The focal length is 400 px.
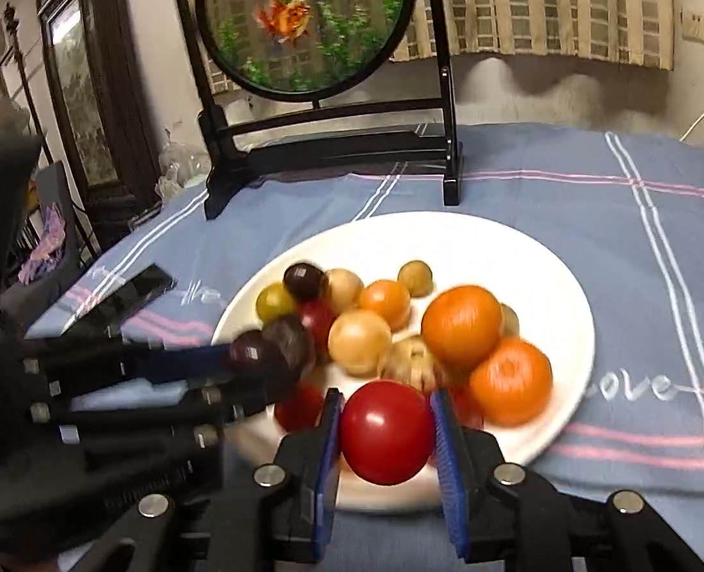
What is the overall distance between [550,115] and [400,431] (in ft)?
3.563

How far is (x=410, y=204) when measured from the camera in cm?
44.4

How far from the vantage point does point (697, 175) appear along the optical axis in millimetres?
343

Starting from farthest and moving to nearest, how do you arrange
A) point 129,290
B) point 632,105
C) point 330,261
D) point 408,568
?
point 632,105
point 129,290
point 330,261
point 408,568

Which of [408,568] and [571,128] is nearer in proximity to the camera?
[408,568]

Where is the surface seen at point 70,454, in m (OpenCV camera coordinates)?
(-0.073, 0.041, 0.075)

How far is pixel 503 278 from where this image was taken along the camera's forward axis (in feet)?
0.924

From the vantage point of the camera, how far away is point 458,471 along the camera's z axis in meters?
0.075

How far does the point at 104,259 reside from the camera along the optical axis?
0.484 meters

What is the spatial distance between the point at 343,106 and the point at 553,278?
1.137 ft

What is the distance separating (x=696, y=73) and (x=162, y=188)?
170.9 centimetres

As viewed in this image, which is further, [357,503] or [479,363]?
[479,363]

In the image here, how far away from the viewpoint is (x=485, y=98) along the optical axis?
37.90 inches

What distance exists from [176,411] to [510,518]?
96 millimetres

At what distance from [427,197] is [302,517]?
425 millimetres

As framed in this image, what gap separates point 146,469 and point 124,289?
407 millimetres

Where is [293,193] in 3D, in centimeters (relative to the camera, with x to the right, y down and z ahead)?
(-7.9, -12.3, 51.5)

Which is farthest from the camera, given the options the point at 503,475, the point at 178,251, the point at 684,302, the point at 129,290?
the point at 178,251

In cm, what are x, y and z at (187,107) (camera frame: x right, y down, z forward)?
(-66.3, -70.3, 136.3)

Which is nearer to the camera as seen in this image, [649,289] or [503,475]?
[503,475]

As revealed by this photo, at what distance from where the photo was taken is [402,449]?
0.098m

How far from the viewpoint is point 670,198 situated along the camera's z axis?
31.9cm

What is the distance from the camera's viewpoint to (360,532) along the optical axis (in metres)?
0.175
